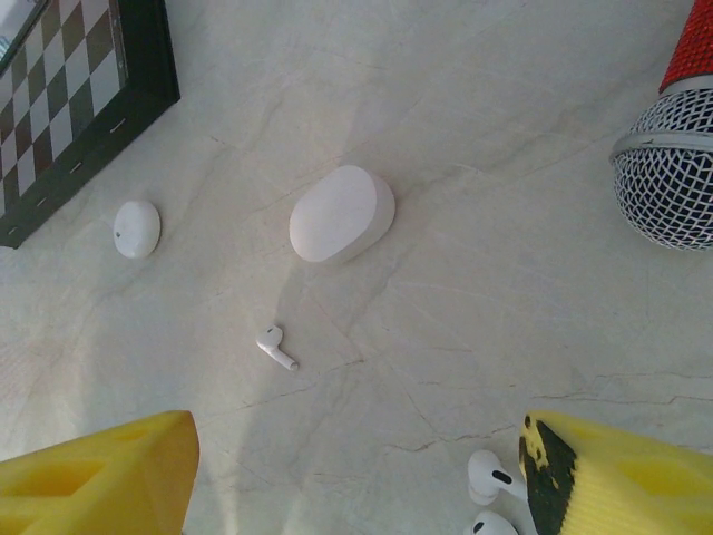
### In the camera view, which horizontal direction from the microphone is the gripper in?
left

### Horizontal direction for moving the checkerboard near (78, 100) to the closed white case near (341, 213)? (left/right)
right

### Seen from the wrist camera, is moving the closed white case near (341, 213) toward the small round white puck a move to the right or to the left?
left

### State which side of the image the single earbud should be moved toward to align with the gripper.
right

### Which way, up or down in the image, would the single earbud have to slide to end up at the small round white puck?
up

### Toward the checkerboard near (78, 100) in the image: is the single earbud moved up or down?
up

